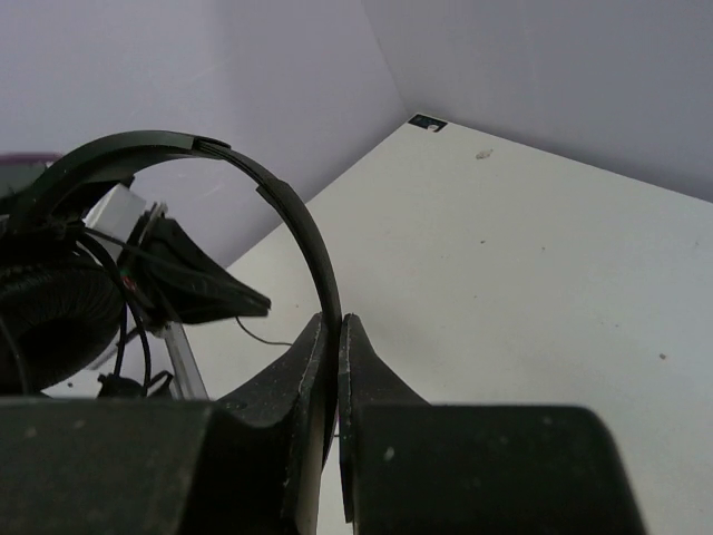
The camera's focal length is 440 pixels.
Q1. am i right that pixel 401,354 is further from camera than pixel 50,357
A1. Yes.

Q2. How much farther into the scene does pixel 584,86 lie than pixel 618,390? Answer in m. Tell me briefly.
A2. About 0.140m further away.

Q3. Pixel 367,292 — depth? Answer in m. Tell me briefly.
A3. I'd say 0.716m.

Q4. Of pixel 586,428 and pixel 188,349, which has the smaller depth? Tell me briefly.
A4. Pixel 586,428 is closer.

Q5. From pixel 367,292, how far is pixel 401,354? Answer in m. Tell me briefly.
A5. ~0.142m

